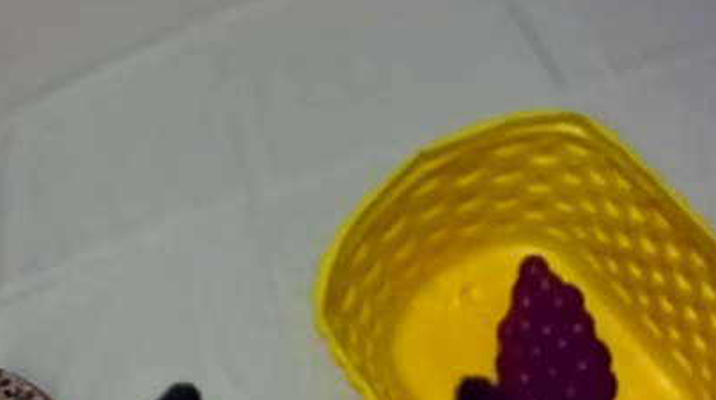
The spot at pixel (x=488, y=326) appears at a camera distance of 40.2cm.
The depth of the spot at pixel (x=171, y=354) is 43.0cm.
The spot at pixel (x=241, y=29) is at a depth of 58.0cm.
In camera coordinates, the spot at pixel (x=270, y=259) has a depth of 45.6cm.
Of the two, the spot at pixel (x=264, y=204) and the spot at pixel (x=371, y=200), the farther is the spot at pixel (x=264, y=204).
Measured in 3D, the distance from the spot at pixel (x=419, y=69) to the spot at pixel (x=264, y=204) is 15.7cm.
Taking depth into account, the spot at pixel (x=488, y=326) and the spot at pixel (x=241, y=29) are 33.7cm apart.
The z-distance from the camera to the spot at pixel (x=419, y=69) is 52.1cm.
